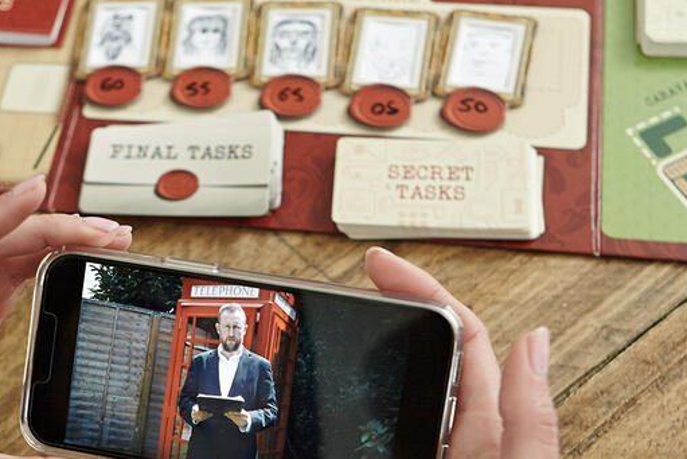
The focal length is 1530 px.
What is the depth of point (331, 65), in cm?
69.2
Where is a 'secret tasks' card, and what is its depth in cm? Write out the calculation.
Location: (437, 187)
Edge pixels: (335, 187), (542, 190)
Size in pixels = sqrt((542 - 335)^2 + (190 - 187)^2) = 207 px
Actual size: about 8.9 cm
Depth = focal length * actual size / size in pixels = 1530 * 8.9 / 207 = 65.8 cm
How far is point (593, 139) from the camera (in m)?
0.668
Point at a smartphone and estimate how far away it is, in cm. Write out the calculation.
Location: (242, 378)
Edge pixels: (28, 346), (452, 415)
Size in pixels = sqrt((452 - 28)^2 + (415 - 346)^2) = 430 px
Actual size: about 15.2 cm
Depth = focal length * actual size / size in pixels = 1530 * 15.2 / 430 = 54.1 cm
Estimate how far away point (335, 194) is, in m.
0.655
